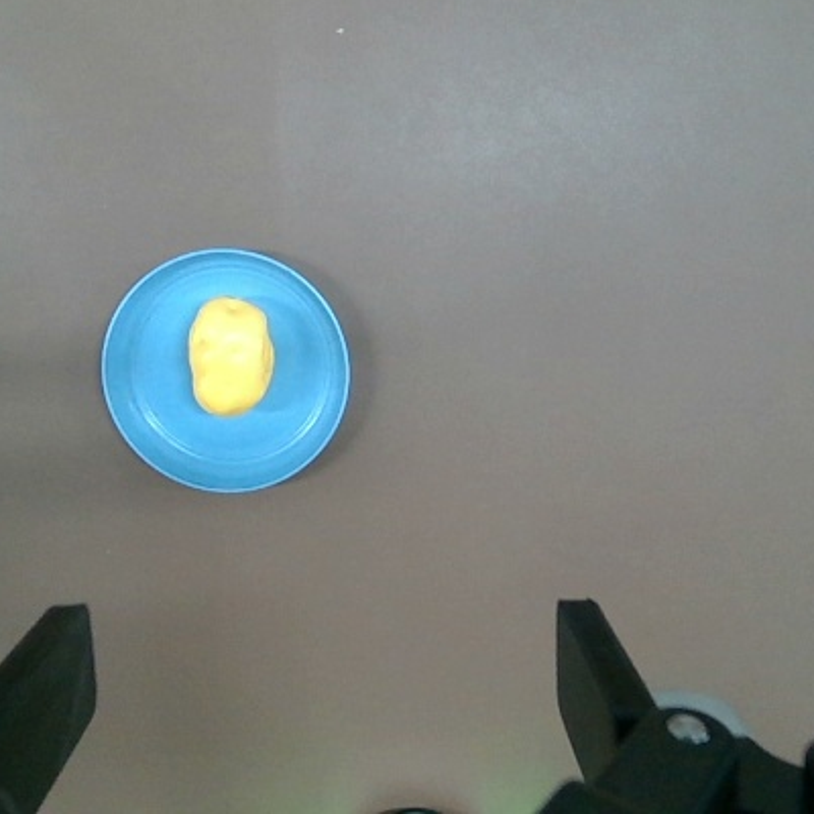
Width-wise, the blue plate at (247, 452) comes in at 0.198 m.
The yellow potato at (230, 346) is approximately 0.063 m in width.
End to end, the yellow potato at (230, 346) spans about 0.091 m.
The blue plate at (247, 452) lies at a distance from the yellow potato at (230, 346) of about 0.107 m.
